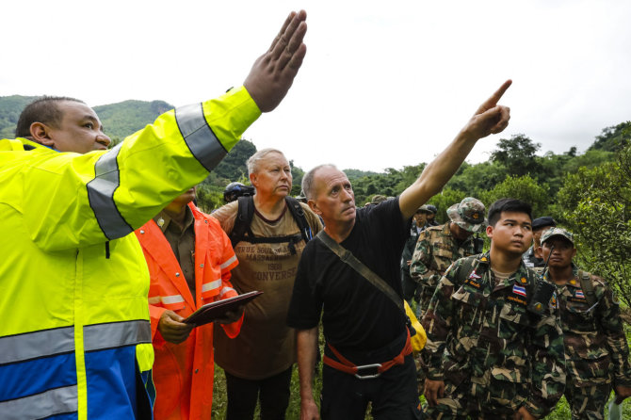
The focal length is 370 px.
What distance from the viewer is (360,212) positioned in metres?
2.84

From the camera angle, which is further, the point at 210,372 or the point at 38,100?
the point at 210,372

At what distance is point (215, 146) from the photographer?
1.13 m

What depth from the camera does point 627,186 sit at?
14.4ft

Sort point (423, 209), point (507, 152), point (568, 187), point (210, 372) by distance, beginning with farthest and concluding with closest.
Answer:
point (507, 152), point (423, 209), point (568, 187), point (210, 372)

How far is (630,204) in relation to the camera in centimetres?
429

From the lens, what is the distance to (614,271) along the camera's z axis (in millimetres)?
4195

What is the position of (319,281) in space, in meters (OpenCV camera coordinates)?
(0.03, 0.50, 2.61)

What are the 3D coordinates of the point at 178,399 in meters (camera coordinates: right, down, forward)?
(-0.81, 1.13, 2.21)

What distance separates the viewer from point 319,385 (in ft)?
15.5

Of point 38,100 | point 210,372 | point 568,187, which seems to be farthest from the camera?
point 568,187

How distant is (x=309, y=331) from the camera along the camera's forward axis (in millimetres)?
2756

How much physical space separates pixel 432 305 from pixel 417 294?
3.87 meters

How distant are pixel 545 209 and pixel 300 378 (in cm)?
3010

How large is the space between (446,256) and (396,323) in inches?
110

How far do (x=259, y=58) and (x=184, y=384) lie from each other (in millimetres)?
1956

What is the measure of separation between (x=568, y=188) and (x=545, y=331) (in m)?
4.42

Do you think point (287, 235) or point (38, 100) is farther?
point (287, 235)

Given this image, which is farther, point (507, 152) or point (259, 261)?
point (507, 152)

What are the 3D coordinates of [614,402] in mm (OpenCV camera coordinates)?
(2952, 1901, 3674)

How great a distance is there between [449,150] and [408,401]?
1.67 m

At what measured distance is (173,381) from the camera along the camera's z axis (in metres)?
2.20

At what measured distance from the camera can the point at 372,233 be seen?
2664mm
